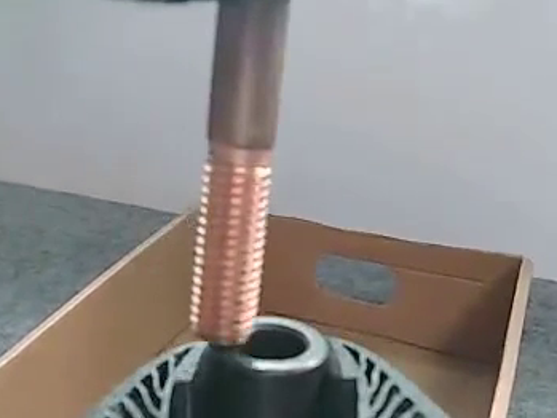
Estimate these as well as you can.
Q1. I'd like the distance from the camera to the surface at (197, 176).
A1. About 52 cm.

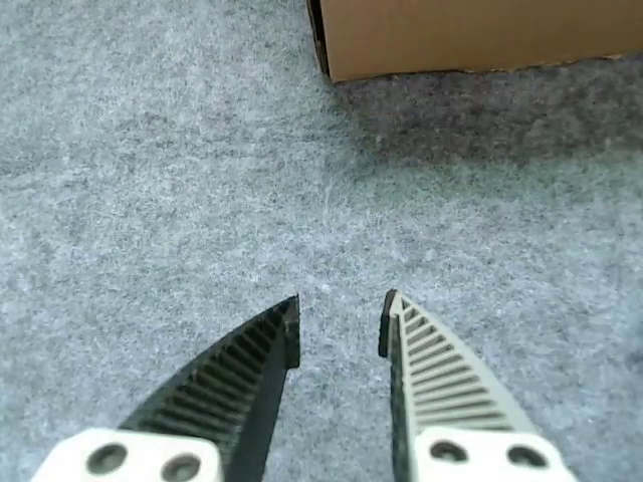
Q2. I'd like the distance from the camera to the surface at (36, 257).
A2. About 16 cm.

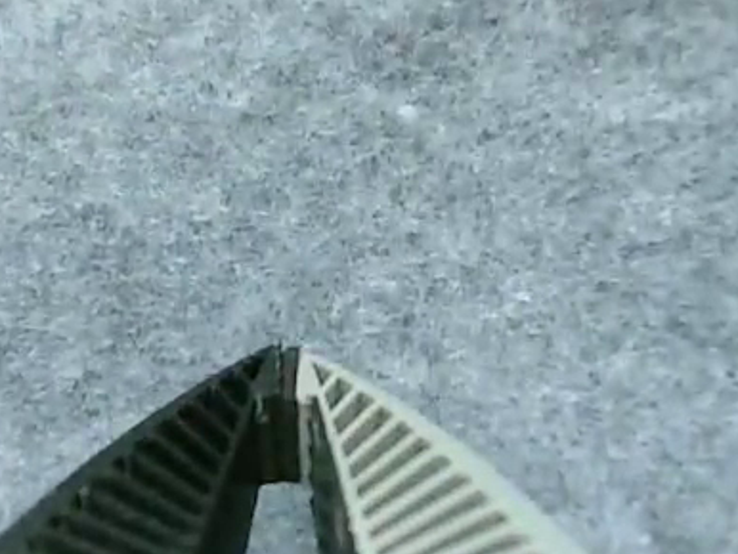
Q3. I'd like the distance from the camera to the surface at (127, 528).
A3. About 9 cm.

